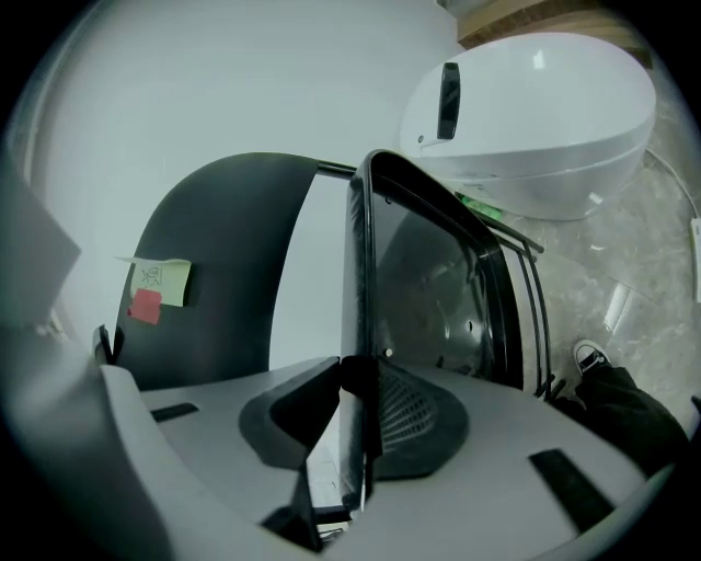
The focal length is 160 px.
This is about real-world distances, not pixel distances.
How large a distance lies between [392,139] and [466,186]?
0.36 metres

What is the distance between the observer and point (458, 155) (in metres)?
0.29

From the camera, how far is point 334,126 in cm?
47.7

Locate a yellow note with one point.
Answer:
(162, 279)

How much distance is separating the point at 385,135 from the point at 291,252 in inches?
23.30

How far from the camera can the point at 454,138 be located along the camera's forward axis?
0.938ft

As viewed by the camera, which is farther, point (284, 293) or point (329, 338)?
point (329, 338)

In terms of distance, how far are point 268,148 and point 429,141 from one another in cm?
50.1

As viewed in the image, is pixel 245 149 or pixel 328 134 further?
pixel 328 134

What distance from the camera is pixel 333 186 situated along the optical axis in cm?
56.0

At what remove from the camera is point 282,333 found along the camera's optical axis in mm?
711

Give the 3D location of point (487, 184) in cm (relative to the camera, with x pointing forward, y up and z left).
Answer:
(33.0, 24.1, -35.6)

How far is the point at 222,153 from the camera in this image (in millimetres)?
400

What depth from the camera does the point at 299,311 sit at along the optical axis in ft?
2.30

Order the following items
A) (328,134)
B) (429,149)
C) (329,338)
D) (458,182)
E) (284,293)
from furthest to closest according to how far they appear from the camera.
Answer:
(329,338)
(284,293)
(328,134)
(458,182)
(429,149)

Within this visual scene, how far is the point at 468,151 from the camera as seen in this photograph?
0.27 meters

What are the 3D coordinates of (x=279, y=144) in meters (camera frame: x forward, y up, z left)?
(0.451, 0.451, 0.245)

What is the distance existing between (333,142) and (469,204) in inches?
27.43
